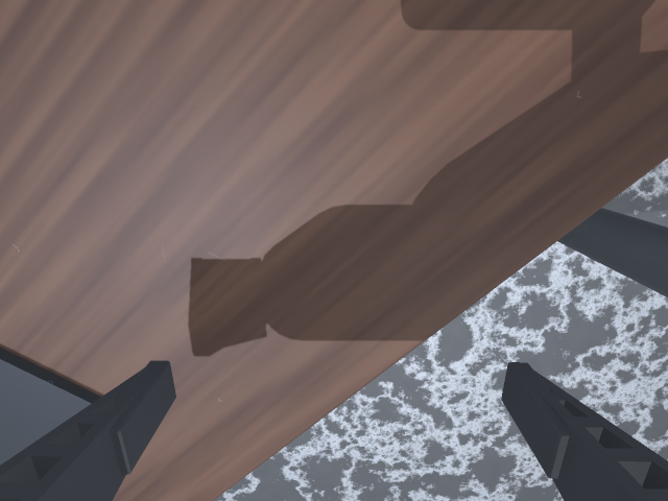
Query: Quick one: depth of the spot at pixel <112, 317>, in inches?
Result: 4.8
Query: Could you estimate how far the spot at pixel <240, 264> is from the camera, in inches?
Result: 4.6
Query: What's the depth to the spot at pixel <429, 277>, in inches?
Result: 4.6
Query: What's the range from the camera to the spot at pixel <87, 141>, in inches?
Result: 4.1
